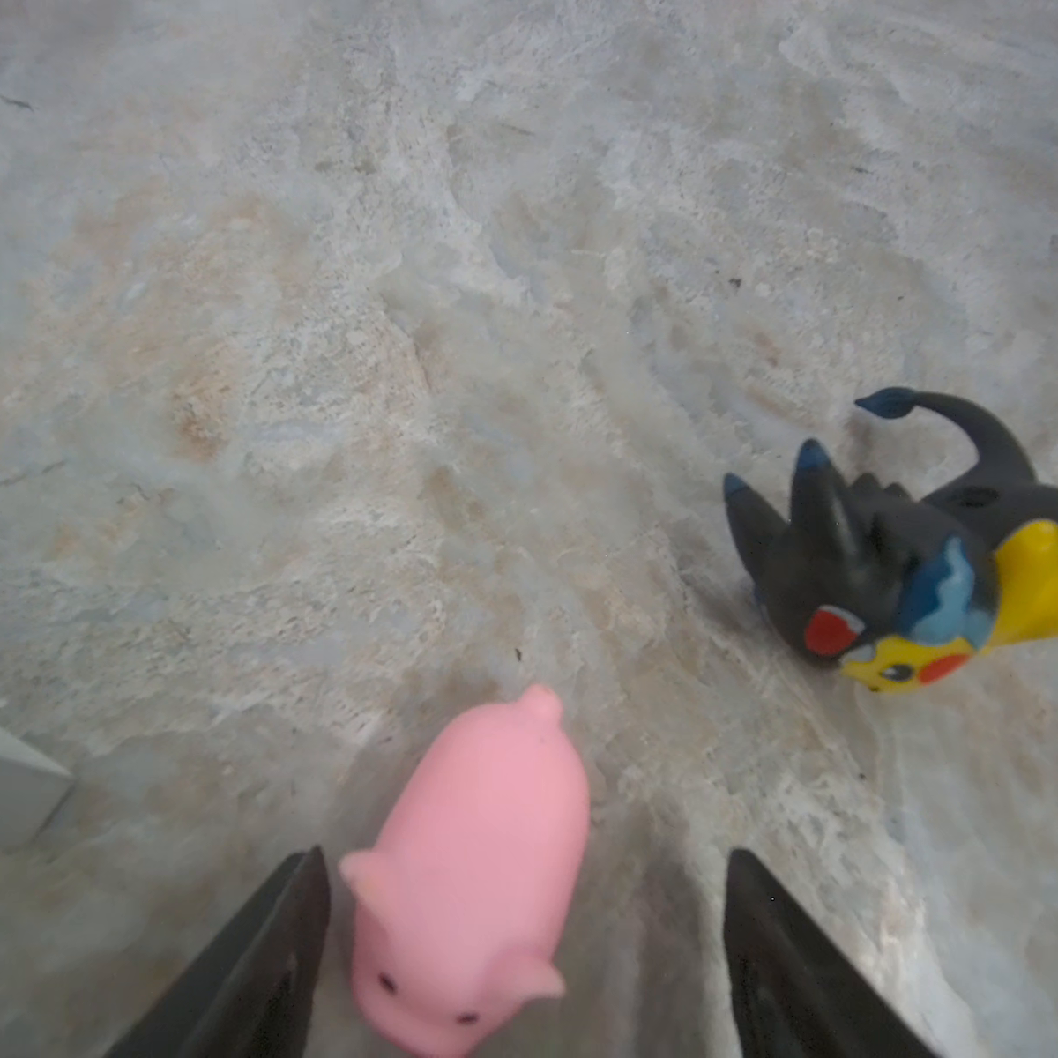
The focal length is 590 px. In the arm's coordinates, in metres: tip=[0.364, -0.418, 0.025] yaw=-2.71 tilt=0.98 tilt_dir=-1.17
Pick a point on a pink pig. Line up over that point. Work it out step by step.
Pink pig: pixel (475, 870)
Where the gripper would land: (522, 873)
Offset right in the image: about -0.007 m
Offset up in the image: about 0.000 m
Image right, in the arm's axes = (cos(yaw), sin(yaw)) = (cos(-2.71), sin(-2.71)) = (-0.908, -0.418)
Image up, in the arm's axes = (-sin(yaw), cos(yaw)) = (0.418, -0.908)
Move = offset right * image right + offset up * image up = -0.007 * (-0.908, -0.418) + 0.000 * (0.418, -0.908) = (0.006, 0.003) m
Target = tip + move = (0.364, -0.418) + (0.006, 0.003) = (0.370, -0.415) m
Length of the move = sqrt(0.006^2 + 0.003^2) = 0.007 m
Lined up before the move (within 0.02 m)? 0.007 < 0.02, so yes
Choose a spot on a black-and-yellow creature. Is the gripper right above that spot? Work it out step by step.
Black-and-yellow creature: pixel (923, 567)
Where the gripper would land: (522, 873)
Offset right in the image: about 0.063 m
Offset up in the image: about 0.038 m
Image right, in the arm's axes = (cos(yaw), sin(yaw)) = (cos(-2.71), sin(-2.71)) = (-0.908, -0.418)
Image up, in the arm's axes = (-sin(yaw), cos(yaw)) = (0.418, -0.908)
Move = offset right * image right + offset up * image up = 0.063 * (-0.908, -0.418) + 0.038 * (0.418, -0.908) = (-0.041, -0.061) m
Target = tip + move = (0.364, -0.418) + (-0.041, -0.061) = (0.323, -0.479) m
Length of the move = sqrt((-0.041)^2 + (-0.061)^2) = 0.073 m
Lined up (within 0.02 m)? 0.073 >= 0.02, so no
